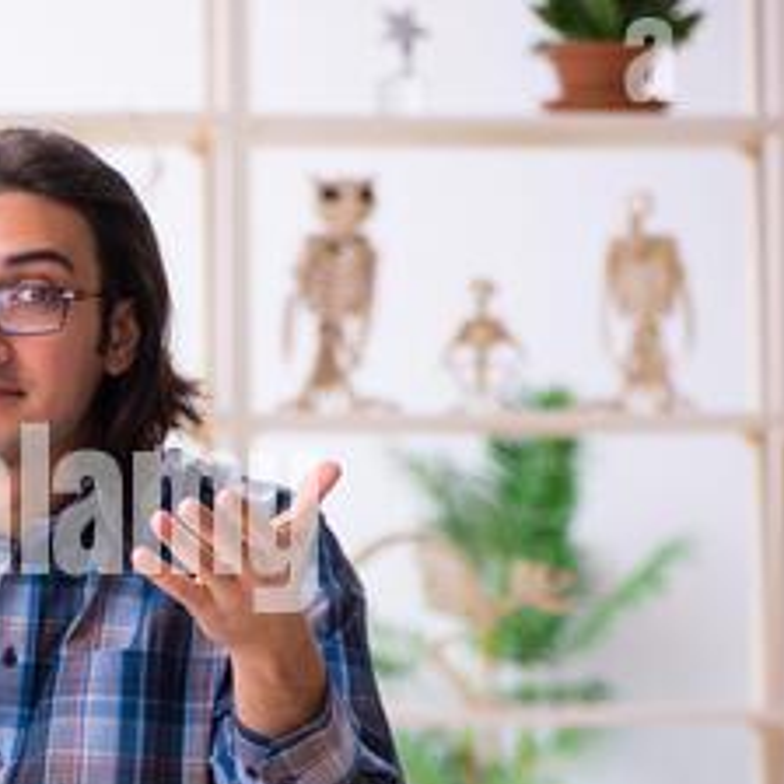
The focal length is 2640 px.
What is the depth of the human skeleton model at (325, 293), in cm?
424.2
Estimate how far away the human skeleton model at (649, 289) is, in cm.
433.2
